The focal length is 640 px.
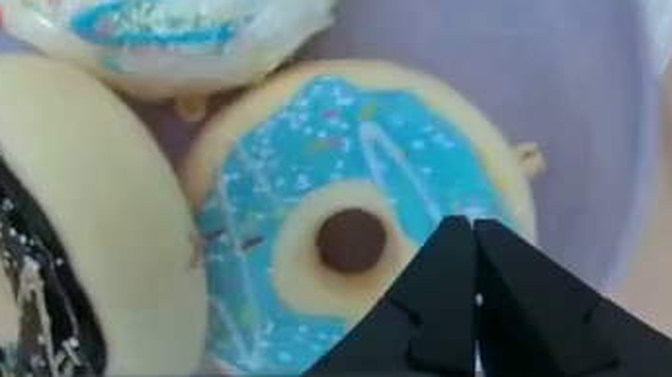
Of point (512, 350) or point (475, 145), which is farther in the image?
point (475, 145)

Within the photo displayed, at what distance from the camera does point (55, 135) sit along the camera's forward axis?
0.113 meters

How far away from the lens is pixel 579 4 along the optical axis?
13.2 centimetres

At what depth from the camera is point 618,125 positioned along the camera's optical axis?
136mm

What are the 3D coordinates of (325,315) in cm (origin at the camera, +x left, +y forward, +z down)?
(0.2, 13.9, 2.7)

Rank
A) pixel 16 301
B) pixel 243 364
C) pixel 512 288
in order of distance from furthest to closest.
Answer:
pixel 243 364 > pixel 16 301 > pixel 512 288

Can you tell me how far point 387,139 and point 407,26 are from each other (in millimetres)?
36

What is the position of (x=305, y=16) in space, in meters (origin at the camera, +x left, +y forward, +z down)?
(0.006, 0.127, -0.035)

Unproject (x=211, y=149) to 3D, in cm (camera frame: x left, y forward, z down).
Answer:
(2.5, 13.3, -0.8)

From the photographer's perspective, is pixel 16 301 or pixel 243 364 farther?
pixel 243 364

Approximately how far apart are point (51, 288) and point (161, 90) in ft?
0.148

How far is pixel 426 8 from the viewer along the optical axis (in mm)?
146

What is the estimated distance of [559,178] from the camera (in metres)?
0.143

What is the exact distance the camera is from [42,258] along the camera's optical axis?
111 mm

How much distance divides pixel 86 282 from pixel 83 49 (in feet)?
0.159

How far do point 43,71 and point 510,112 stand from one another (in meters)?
0.097

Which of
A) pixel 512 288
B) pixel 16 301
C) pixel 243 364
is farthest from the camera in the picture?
pixel 243 364

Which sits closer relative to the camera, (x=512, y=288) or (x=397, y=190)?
(x=512, y=288)

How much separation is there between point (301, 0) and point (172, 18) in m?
0.025

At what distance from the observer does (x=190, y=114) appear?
0.466 ft

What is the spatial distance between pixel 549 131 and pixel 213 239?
7.8 centimetres

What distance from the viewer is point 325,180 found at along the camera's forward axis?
0.130 meters

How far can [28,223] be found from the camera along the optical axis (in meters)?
0.111
